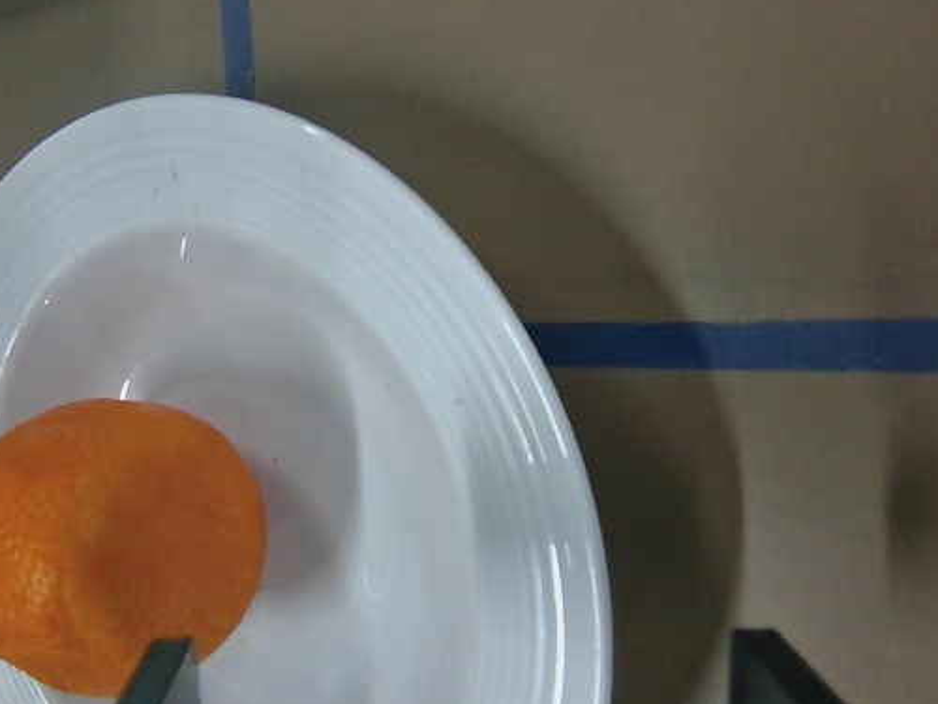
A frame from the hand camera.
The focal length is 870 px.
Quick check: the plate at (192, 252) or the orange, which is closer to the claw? The orange is nearest.
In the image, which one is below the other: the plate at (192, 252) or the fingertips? In the image, the fingertips are below the plate at (192, 252).
